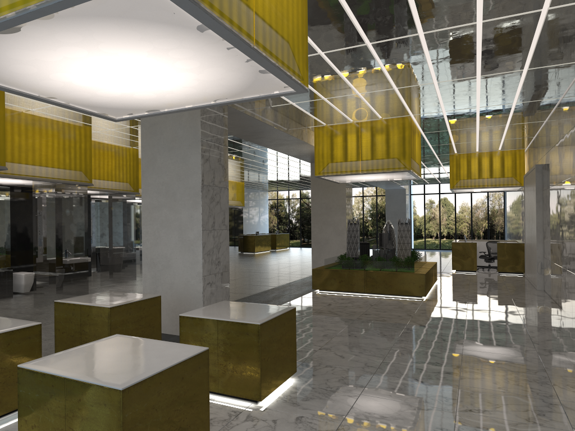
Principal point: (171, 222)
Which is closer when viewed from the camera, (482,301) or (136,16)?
(136,16)

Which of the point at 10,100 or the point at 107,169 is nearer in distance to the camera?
the point at 10,100

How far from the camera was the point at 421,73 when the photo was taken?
10.9 meters

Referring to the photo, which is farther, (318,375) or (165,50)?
(318,375)

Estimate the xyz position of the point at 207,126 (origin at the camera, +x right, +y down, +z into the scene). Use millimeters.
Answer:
(822, -2152, 10708)

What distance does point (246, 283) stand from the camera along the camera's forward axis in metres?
20.1

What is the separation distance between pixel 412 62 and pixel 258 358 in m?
7.52

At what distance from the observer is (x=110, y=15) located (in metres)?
3.76

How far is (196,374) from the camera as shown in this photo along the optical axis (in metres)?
4.99

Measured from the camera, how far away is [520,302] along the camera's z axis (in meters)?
14.8

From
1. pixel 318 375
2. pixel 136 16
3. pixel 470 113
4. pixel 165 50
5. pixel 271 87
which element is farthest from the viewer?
pixel 470 113

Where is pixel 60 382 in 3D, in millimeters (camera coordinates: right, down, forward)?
(-997, 1438, 4315)

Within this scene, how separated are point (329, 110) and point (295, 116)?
1.16m

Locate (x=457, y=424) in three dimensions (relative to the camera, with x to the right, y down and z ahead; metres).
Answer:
(3.52, 2.49, 5.91)

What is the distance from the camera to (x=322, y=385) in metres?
7.36

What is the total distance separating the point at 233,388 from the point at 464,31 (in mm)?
7432

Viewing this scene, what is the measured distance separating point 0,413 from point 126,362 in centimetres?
244

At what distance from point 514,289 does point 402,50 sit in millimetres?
12718

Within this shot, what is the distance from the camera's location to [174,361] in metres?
4.70

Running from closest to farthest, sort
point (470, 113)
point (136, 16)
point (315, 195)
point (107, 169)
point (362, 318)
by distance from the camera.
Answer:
point (136, 16), point (362, 318), point (470, 113), point (107, 169), point (315, 195)

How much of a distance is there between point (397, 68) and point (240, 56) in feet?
24.5

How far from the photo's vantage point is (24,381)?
457 cm

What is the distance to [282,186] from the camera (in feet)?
145
